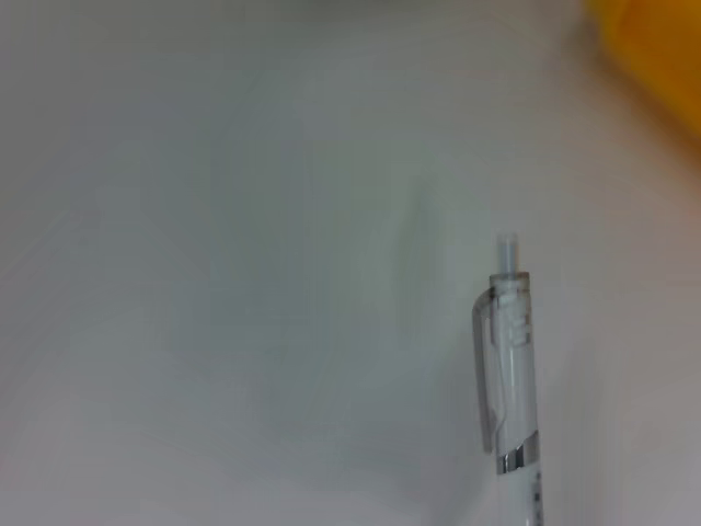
camera to the surface at <262, 345> distance pls
A rough figure will do.
Answer: The camera is 0.25 meters from the surface at <262, 345>.
Depth of the surface at <569, 31> from the viewer? A rough figure will do.
Answer: It's about 0.26 meters away.
depth of the surface at <118, 332>
A rough figure will do.
Answer: 0.25 meters from the camera.
How far is the surface at <433, 464> from where the picture was taken? A rough figure will do.
Answer: It's roughly 0.24 meters from the lens.
Q: distance between the surface at <569, 31> and the surface at <433, 464>? A rough figure will do.
Answer: Just about 0.17 meters.
how far away is the surface at <118, 332> from the surface at <175, 181>
A rough figure will do.
Answer: Roughly 0.06 meters in a straight line.
At what distance from the camera does the surface at <186, 127> appear? A rough figure will do.
Answer: The surface at <186, 127> sits about 0.26 meters away.
How far does the surface at <175, 181> lie from the point of view of this shot? A rough figure will do.
Answer: Around 0.26 meters.
